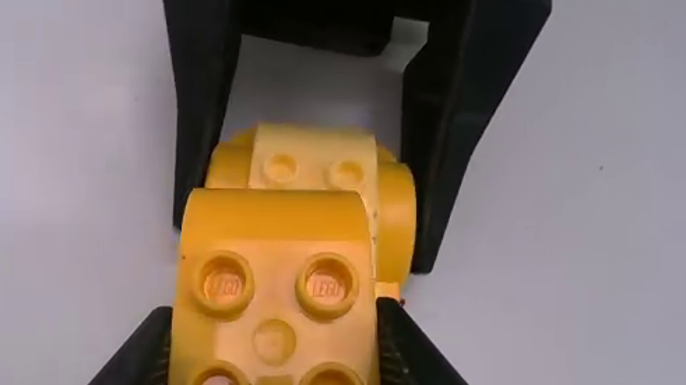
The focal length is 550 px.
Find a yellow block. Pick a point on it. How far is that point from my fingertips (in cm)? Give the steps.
Where the fingertips would meet: at (274, 334), depth ~ 9.5 cm
Yellow block: at (274, 355), depth ~ 8.2 cm
Forward = object depth - fingertip depth = 8.2 - 9.5 = -1.3 cm
Right of the fingertips ~ 0.0 cm
Down from the fingertips ~ -0.2 cm
Distance = sqrt(forward**2 + right**2 + down**2) = sqrt((-1.3)**2 + 0.0**2 + (-0.2)**2) = 1.3 cm
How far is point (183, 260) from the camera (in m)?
0.088
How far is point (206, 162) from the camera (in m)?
0.142
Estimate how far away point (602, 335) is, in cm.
15.5
